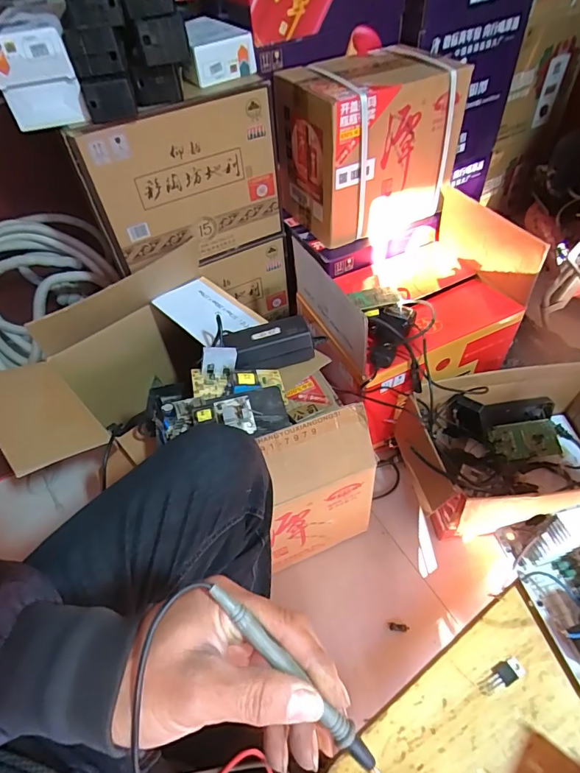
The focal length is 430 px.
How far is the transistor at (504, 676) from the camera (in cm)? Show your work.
Edge pixels: (480, 691), (520, 662)
True size: about 3.0 cm
Size in the image = sqrt((520 - 480)^2 + (691 - 662)^2) = 49 px
Distance = focal length * true size / size in the image = 430 * 3.0 / 49 = 26.3 cm
